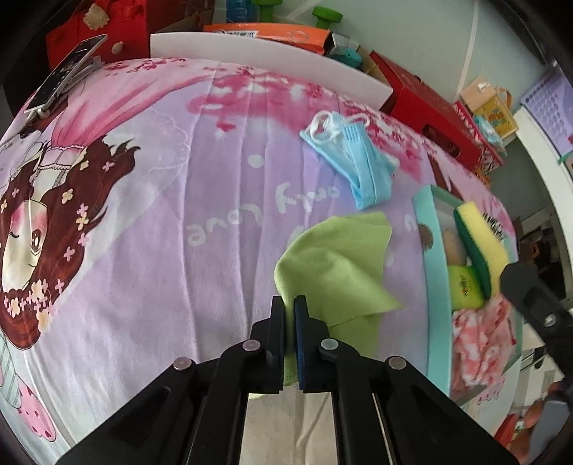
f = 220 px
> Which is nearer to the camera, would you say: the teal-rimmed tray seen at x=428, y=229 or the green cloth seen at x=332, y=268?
The green cloth is closer.
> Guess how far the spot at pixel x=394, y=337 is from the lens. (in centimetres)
Looks like 14.7 cm.
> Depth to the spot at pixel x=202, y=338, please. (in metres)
I'd say 0.110 m.
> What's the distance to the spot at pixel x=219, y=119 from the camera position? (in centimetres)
The spot at pixel x=219, y=119 sits about 17.0 cm away.
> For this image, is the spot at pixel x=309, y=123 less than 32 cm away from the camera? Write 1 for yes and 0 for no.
1
